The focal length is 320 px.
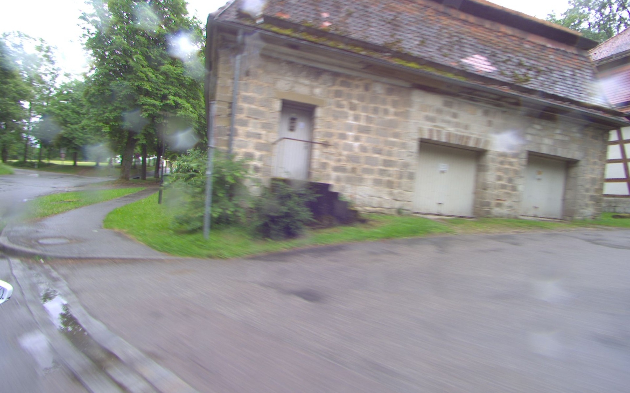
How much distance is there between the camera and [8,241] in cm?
574

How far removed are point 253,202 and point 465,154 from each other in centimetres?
762

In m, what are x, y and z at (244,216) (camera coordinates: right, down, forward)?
(-1.83, 0.27, 8.20)

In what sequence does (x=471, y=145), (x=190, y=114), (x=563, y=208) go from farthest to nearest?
(x=190, y=114), (x=563, y=208), (x=471, y=145)

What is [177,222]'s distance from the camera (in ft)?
27.8

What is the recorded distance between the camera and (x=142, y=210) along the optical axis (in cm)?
1044

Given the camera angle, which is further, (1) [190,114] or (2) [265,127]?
(1) [190,114]

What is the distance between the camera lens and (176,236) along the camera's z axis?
6.98m

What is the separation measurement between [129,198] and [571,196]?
60.5 ft

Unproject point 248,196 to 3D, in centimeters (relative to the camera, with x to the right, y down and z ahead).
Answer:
(-166, -19, 791)

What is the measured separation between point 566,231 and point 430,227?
4.59 meters

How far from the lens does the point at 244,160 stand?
23.9 ft

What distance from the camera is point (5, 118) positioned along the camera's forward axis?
130 ft

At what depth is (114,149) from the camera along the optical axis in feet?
94.2

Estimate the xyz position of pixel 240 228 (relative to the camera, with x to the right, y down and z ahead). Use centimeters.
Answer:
(-178, 53, 757)

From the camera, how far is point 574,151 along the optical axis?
1196cm

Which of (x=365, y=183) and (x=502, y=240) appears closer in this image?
(x=502, y=240)

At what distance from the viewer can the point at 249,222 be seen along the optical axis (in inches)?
326

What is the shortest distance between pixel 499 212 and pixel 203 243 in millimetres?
9561

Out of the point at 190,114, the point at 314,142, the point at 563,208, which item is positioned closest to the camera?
the point at 314,142

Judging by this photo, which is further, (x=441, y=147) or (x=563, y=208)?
(x=563, y=208)

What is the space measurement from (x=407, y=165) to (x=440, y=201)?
203cm

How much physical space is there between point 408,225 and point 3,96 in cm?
5339
